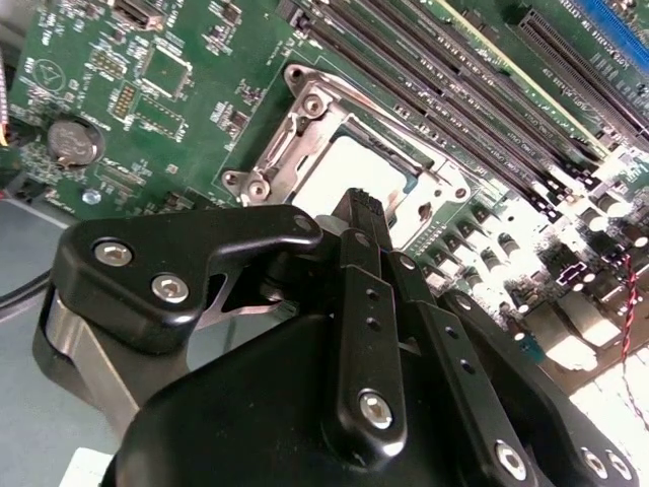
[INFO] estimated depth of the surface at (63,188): 19.2 centimeters
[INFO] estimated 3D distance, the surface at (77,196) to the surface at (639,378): 29.1 centimeters
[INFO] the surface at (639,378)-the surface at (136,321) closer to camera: the surface at (136,321)
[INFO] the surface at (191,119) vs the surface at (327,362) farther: the surface at (191,119)
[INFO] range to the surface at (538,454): 8.5 centimeters
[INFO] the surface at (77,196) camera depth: 19.4 centimeters
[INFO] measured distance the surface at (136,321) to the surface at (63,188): 16.0 centimeters
